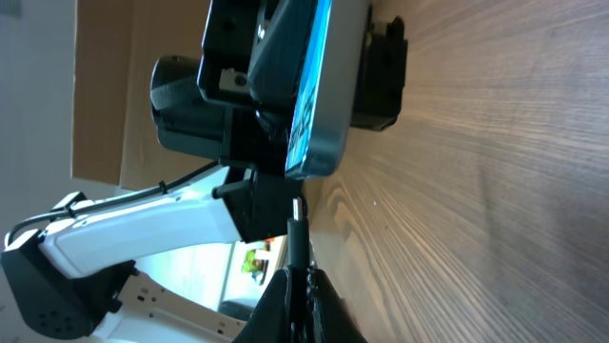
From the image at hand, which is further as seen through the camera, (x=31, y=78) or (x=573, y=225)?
(x=31, y=78)

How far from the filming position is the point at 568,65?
23.7cm

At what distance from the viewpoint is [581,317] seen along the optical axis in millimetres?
192

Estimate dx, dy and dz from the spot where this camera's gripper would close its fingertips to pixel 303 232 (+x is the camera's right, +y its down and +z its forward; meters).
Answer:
(0.001, -0.015, 0.005)

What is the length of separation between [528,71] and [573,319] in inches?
7.91

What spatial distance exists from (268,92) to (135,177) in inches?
36.59

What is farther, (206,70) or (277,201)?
(277,201)

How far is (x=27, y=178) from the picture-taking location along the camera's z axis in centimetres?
226.7

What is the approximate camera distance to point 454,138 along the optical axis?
355 millimetres

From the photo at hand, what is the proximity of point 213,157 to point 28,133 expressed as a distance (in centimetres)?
275.3

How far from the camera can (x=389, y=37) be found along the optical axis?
0.157 meters

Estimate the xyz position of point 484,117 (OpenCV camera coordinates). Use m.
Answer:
(0.188, -0.054, 0.314)

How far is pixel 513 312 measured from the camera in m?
0.236

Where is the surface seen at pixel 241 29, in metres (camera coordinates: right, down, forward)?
(-0.029, -0.069, 0.150)

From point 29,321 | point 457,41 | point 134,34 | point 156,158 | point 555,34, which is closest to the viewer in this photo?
point 555,34

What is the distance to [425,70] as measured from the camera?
0.456 metres

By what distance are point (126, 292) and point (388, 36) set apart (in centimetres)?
36.5

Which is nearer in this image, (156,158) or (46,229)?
(46,229)

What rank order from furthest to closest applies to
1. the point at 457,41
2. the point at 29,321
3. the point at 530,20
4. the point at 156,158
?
the point at 156,158, the point at 457,41, the point at 29,321, the point at 530,20

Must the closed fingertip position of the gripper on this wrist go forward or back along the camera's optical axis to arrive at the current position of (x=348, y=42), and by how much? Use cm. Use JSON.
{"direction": "back", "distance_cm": 3.7}

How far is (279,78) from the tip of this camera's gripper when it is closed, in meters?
0.079

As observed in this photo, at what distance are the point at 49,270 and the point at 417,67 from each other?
531mm

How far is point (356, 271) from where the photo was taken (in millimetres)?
545

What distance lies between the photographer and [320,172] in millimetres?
62

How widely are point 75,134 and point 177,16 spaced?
438mm

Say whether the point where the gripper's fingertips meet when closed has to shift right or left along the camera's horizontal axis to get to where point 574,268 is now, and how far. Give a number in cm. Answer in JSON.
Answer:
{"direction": "right", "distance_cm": 18.0}

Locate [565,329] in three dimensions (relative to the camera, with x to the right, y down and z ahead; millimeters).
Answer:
(172, 103, 199)
